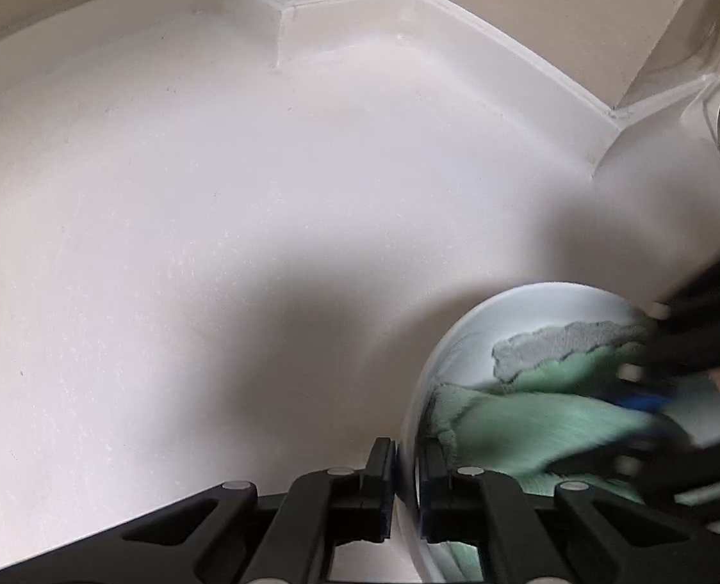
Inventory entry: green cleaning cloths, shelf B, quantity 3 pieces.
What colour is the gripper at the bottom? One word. Black
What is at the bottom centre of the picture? Black gripper jaws
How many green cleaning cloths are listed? The inventory lists 3 pieces.
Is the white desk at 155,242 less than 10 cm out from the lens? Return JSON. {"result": false}
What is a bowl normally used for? A bowl is normally used for holding food or other items.
